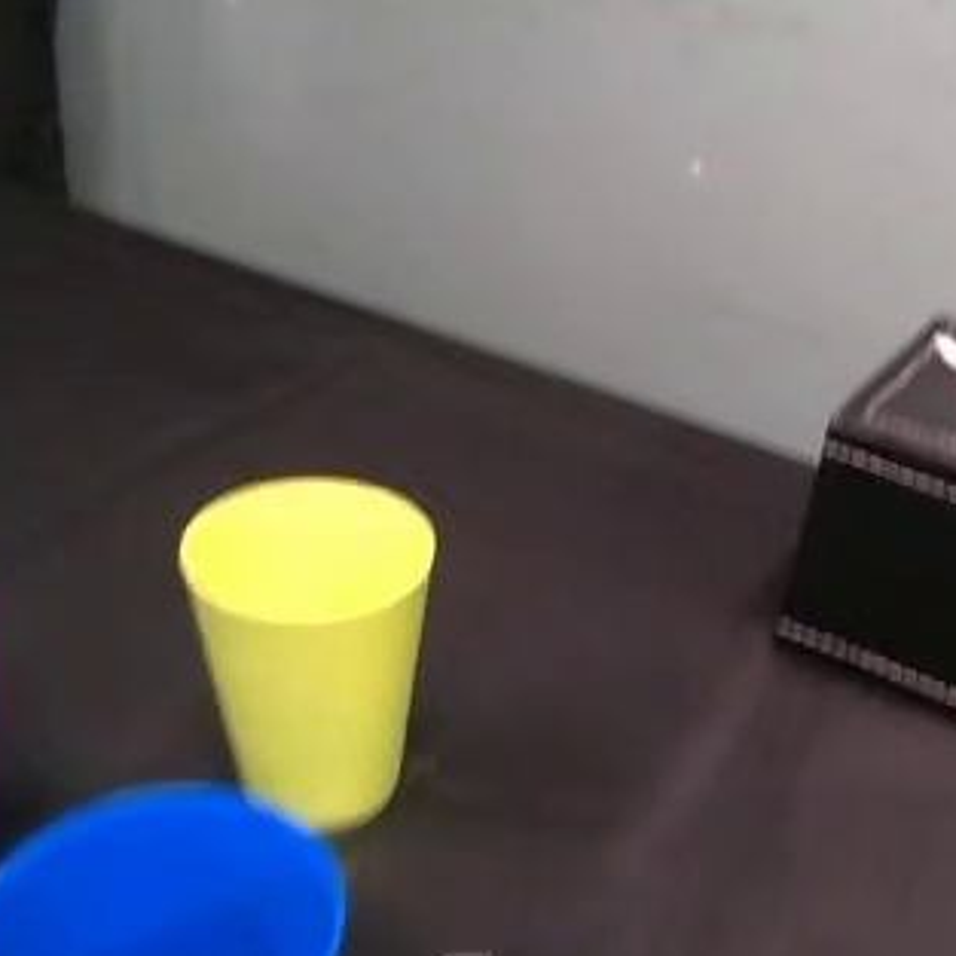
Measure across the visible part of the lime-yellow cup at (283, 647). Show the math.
Actual span ≈ 5.5 cm
Opposite edges: (199, 635), (417, 667)
Span in pixels = √((417 - 199)² + (667 - 635)²) = 220 px
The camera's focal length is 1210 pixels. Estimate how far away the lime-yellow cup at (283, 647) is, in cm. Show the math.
Depth = focal length × actual span / span in pixels = 1210 × 5.5 / 220 = 30.2 cm
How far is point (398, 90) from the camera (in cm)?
87.7
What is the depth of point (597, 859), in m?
0.348
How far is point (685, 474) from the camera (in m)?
0.540
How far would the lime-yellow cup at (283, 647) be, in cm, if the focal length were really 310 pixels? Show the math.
Depth = focal length × actual span / span in pixels = 310 × 5.5 / 220 = 7.8 cm
